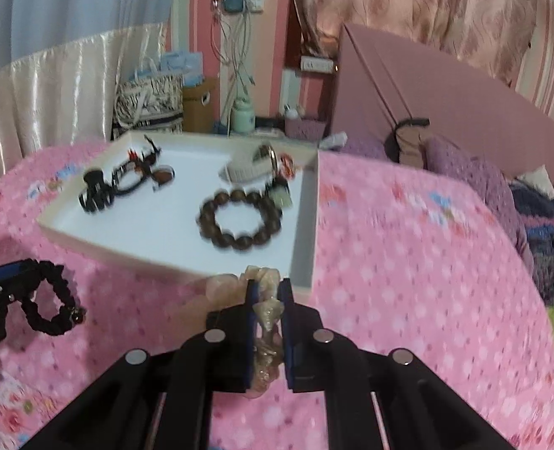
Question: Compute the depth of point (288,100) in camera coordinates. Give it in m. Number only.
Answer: 1.135

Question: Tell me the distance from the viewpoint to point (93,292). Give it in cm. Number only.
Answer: 20.7

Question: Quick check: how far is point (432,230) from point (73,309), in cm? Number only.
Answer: 41.9

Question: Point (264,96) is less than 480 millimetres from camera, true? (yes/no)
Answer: No

